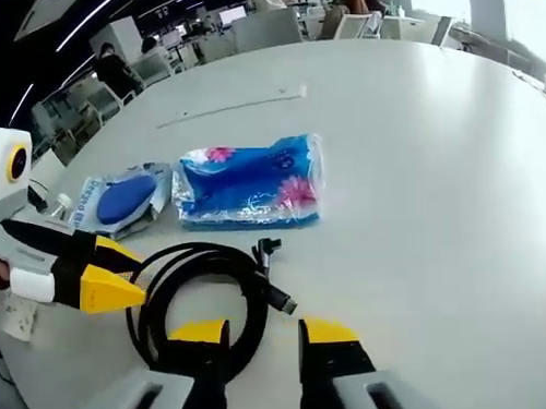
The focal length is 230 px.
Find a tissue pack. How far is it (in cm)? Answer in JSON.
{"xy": [248, 183], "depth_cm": 20.6}
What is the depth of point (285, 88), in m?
0.371
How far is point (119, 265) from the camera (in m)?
0.167
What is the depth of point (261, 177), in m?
0.202
